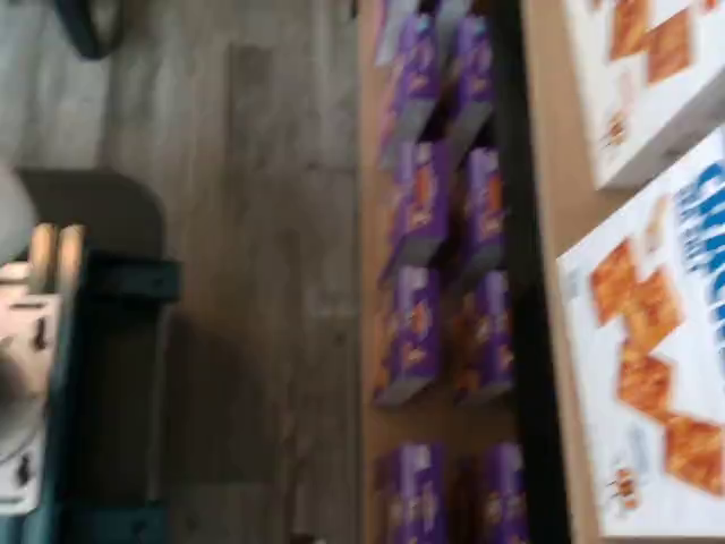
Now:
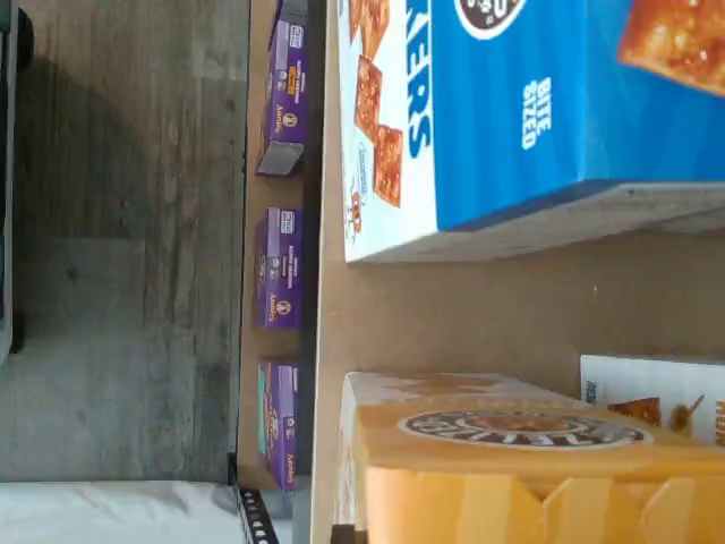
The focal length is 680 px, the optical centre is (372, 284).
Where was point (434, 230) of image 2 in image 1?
out of view
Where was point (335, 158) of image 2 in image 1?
[578, 428]
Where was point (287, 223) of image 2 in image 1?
[423, 458]
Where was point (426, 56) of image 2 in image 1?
out of view
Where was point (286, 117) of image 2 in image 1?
[413, 355]
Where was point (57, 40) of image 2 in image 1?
[185, 295]
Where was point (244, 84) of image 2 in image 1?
[353, 320]
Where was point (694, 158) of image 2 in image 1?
out of view
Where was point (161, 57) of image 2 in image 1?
[277, 303]
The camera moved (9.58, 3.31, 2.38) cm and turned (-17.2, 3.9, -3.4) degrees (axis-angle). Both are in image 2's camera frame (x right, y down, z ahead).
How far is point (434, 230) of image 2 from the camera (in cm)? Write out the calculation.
In image 1: out of view, so can't triangulate
Depth by eye ≈ 20.4 cm
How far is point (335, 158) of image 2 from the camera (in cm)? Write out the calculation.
In image 1: (578, 428)
Lens distortion: small
Without the rotation = (578, 428) rotated by (17.2, -3.9, 3.4) degrees = (522, 231)
Shift in x = 522 - 335 = 187 px
Pixels from centre = 522 - 372 = 150 px
Depth = (focal length * move right - pixels from centre * move ahead) / shift = (680 * 9.58 - 150 * 2.38) / 187 = (6514.4 - 357) / 187 = 6157.4 / 187 = 32.9 cm
